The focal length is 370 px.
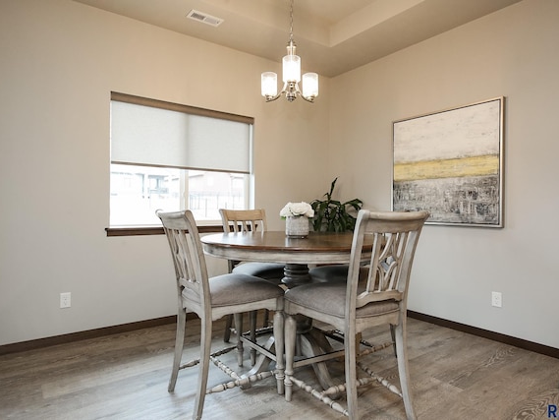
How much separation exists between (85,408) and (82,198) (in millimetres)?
1577

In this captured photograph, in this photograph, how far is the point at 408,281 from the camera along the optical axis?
1.85 metres

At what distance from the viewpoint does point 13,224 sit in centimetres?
263

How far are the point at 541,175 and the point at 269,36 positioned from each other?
250 cm

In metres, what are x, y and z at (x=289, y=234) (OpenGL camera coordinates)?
(0.06, -0.16, -2.37)

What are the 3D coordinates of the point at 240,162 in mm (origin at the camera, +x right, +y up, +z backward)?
(-400, 479, -3802)

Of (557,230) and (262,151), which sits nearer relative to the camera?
(557,230)

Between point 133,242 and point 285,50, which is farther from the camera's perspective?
point 285,50

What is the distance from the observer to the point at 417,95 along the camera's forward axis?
3.56m

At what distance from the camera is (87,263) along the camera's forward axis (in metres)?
2.92

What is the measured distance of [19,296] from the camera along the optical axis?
8.69ft

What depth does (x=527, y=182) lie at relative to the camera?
279 cm

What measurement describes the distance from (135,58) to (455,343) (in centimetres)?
345

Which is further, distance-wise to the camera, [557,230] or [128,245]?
[128,245]

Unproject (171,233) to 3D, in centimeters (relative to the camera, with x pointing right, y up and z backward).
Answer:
(-58, -13, -202)

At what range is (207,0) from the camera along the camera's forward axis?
2.86m

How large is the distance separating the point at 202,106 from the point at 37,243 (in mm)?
1780

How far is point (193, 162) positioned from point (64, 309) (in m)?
1.59

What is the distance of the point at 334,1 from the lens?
3.24m

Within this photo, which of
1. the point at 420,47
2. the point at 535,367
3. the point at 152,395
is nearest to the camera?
the point at 152,395

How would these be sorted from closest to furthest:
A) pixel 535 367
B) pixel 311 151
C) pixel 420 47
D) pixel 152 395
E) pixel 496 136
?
pixel 152 395, pixel 535 367, pixel 496 136, pixel 420 47, pixel 311 151

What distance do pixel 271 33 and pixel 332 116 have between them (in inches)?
54.0

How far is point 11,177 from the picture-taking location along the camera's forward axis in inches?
103
